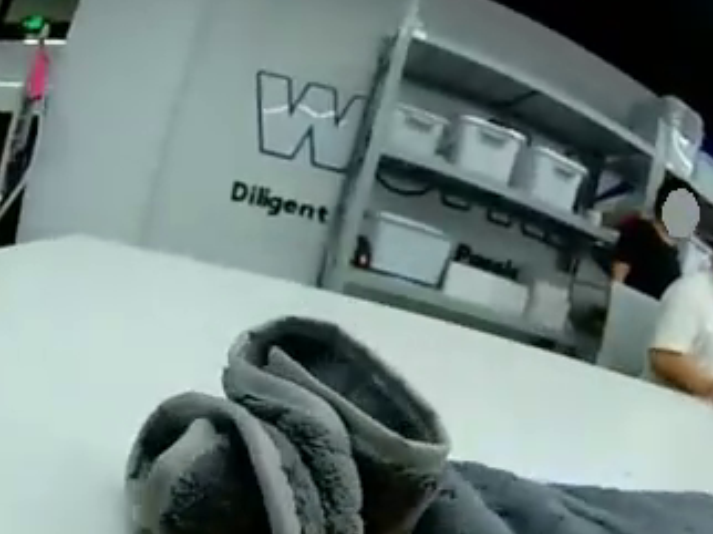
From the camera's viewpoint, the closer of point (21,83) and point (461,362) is point (461,362).
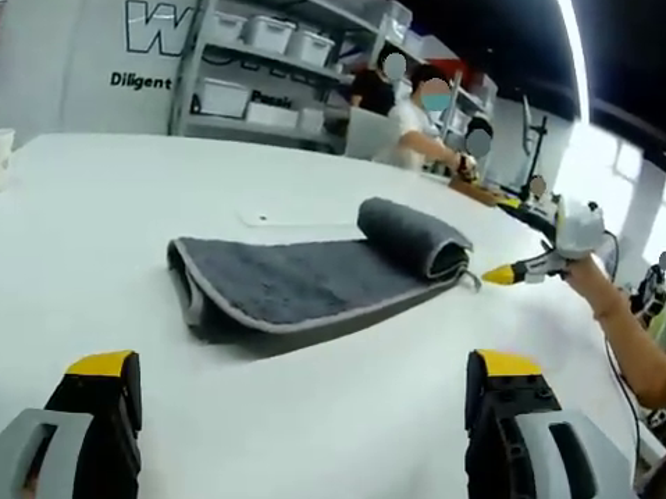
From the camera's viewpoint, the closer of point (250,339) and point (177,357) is point (177,357).
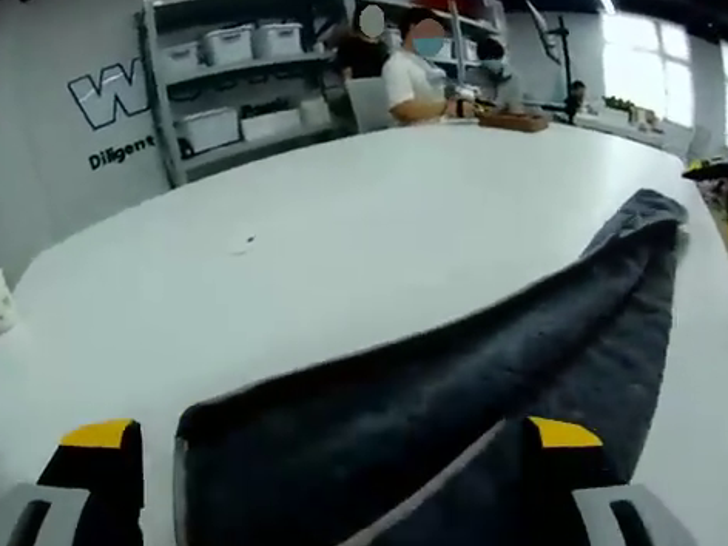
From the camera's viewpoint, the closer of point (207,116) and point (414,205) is point (414,205).
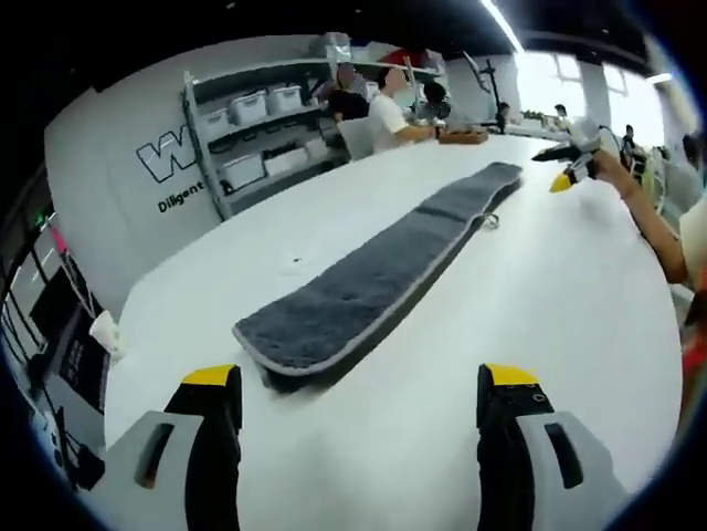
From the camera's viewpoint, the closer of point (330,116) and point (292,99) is point (292,99).
